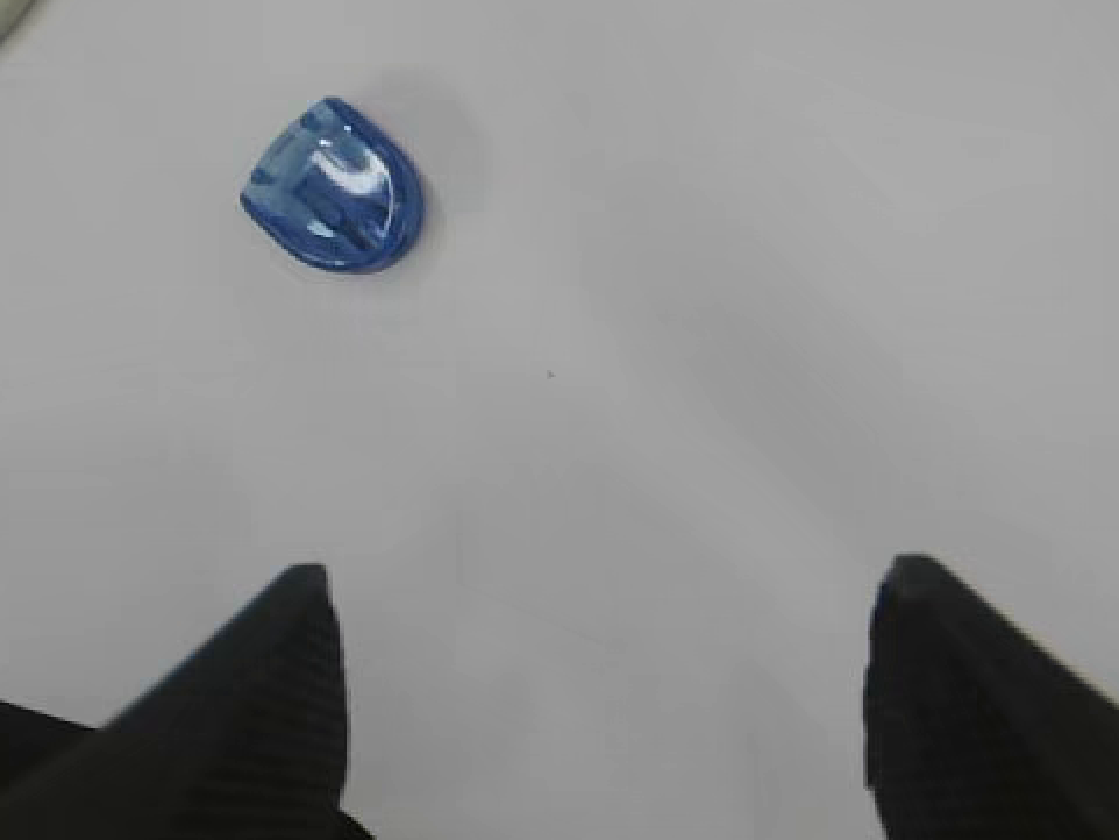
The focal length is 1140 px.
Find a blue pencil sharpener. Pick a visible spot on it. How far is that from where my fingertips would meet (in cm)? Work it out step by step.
Where the fingertips would meet: pixel (598, 592), depth ≈ 12.1 cm
Blue pencil sharpener: pixel (333, 189), depth ≈ 27.7 cm
Ahead = object depth − fingertip depth = 27.7 − 12.1 = 15.6 cm
Right of the fingertips ≈ -6.6 cm
Down from the fingertips ≈ -6.5 cm
Total distance = √(ahead² + right² + down²) = √(15.6² + (-6.6)² + (-6.5)²) = 18.1 cm
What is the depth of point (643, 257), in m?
0.289
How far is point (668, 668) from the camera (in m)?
0.293
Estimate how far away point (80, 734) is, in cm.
30.4
